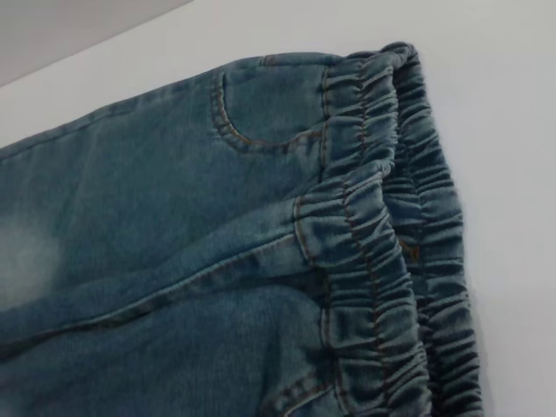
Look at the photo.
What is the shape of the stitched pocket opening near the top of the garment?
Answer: The pocket opening is curved, resembling a rounded arc.
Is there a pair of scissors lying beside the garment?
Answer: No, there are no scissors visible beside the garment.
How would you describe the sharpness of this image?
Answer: The image is somewhat soft and slightly blurred.
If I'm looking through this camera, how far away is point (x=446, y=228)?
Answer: 250 mm.
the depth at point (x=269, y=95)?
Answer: 332 mm.
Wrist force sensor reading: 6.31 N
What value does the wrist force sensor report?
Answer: 6.31 N
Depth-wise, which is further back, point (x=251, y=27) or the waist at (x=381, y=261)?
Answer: Point (x=251, y=27).
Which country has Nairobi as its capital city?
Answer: Kenya
